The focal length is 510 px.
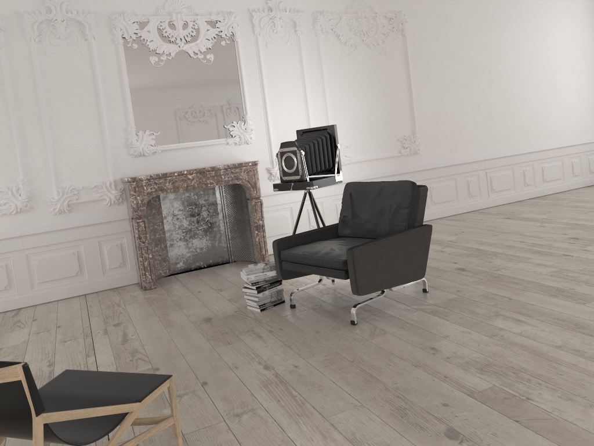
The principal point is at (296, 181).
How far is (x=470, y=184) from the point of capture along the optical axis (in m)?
8.00

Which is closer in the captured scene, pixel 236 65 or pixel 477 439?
pixel 477 439

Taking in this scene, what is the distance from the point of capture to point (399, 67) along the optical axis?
7.46m

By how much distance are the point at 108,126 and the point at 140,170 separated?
1.98ft

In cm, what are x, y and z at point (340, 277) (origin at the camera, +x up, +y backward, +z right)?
(-70, -377, 32)

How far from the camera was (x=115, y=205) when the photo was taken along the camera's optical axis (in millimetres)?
5870

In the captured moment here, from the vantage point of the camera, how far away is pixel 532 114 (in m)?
8.56

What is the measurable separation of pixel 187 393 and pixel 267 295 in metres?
1.49

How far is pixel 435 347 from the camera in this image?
3224mm

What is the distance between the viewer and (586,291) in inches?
153

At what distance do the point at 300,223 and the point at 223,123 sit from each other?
1.66 meters

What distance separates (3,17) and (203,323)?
12.7 ft

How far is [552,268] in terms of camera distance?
4.56 meters

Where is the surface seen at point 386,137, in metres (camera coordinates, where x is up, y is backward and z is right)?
(0.64, -7.37, 1.28)

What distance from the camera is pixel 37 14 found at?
18.0ft

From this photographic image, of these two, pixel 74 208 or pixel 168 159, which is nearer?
pixel 74 208

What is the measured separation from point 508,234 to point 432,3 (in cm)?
368

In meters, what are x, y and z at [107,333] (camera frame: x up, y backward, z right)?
(-1.27, -4.30, -1.59)

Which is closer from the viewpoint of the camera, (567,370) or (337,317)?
(567,370)

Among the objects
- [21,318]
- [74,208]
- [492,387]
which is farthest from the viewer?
[74,208]

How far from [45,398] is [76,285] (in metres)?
3.66

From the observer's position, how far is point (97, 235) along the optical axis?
5775mm

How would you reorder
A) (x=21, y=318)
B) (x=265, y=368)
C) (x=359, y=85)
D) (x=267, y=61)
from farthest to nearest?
1. (x=359, y=85)
2. (x=267, y=61)
3. (x=21, y=318)
4. (x=265, y=368)
